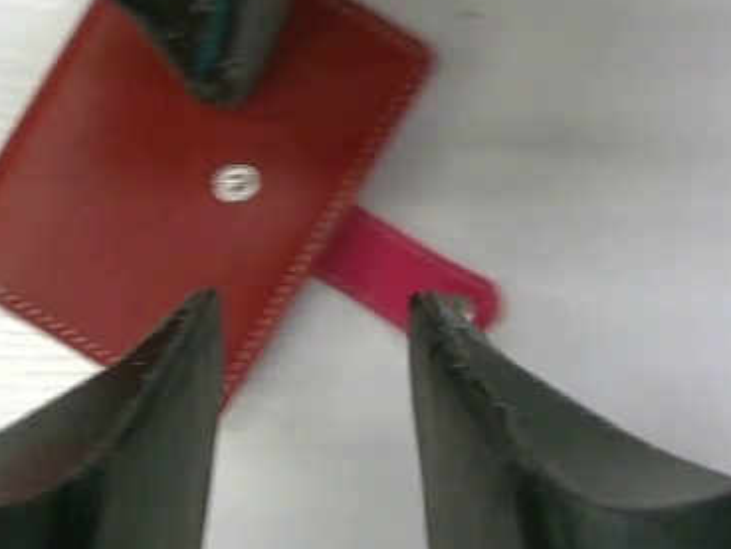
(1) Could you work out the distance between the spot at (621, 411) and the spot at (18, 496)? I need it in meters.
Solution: 0.193
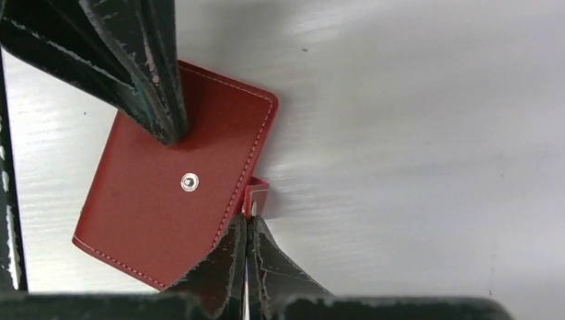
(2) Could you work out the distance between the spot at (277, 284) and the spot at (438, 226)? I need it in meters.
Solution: 0.123
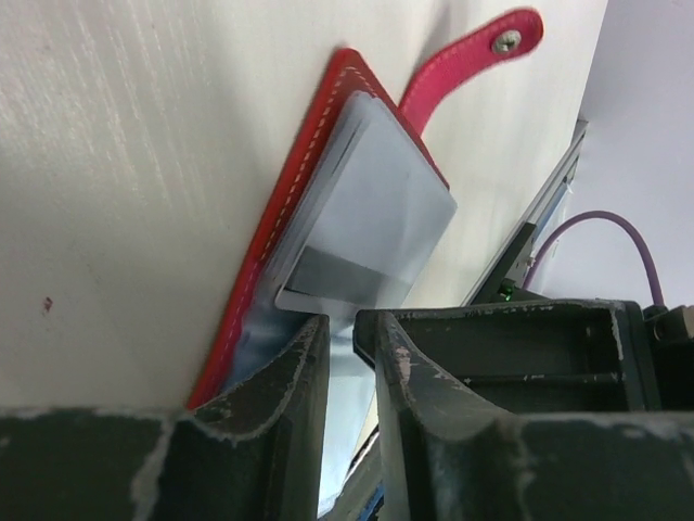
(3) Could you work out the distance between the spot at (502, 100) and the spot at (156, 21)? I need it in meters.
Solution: 0.203
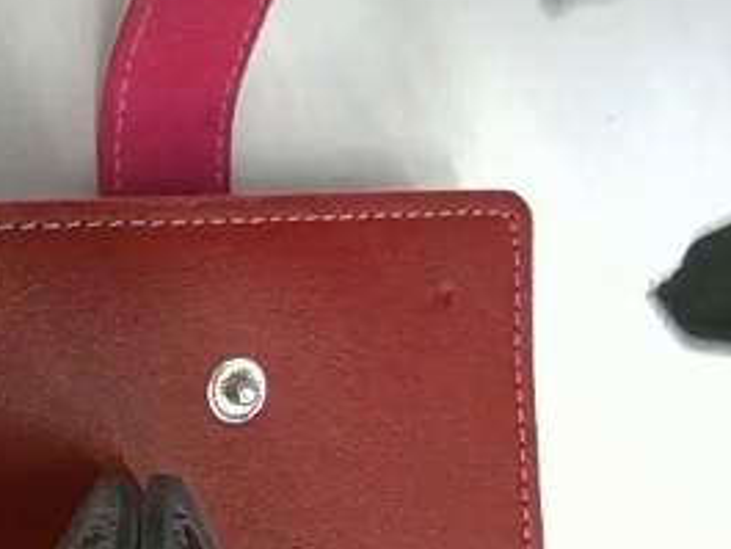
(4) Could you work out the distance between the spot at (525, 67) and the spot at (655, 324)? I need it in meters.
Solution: 0.056
